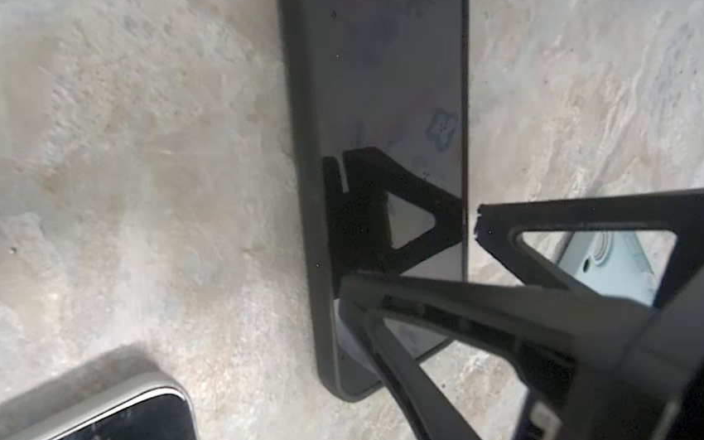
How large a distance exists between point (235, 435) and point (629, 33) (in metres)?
0.28

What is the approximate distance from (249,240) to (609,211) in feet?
0.38

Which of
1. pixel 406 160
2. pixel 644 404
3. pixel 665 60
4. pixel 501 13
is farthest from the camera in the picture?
pixel 665 60

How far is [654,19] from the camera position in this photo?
1.118 ft

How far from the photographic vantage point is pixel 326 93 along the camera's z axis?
0.568ft

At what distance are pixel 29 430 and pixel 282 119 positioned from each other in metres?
0.11

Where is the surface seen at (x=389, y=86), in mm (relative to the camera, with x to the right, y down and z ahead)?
(10, -40, 192)

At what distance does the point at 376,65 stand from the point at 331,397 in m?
0.11

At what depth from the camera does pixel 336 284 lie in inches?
7.33

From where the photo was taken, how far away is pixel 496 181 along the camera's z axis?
0.26m

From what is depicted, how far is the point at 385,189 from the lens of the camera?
19.8 cm

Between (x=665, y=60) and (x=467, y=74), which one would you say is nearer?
(x=467, y=74)

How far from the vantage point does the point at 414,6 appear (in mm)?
195

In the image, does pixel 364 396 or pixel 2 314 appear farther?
pixel 364 396

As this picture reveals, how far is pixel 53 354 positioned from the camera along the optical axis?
0.418 feet

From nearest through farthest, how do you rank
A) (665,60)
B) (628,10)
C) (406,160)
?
1. (406,160)
2. (628,10)
3. (665,60)

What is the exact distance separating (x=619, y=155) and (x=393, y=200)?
18.8 centimetres

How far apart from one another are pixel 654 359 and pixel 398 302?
63 mm

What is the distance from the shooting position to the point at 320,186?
0.581ft

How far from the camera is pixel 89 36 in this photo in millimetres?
125

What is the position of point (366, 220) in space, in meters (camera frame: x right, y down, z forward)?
(0.003, 0.001, 0.193)

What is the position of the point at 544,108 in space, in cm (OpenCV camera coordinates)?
(8.2, -4.6, 27.7)

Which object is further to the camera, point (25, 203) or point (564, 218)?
point (564, 218)
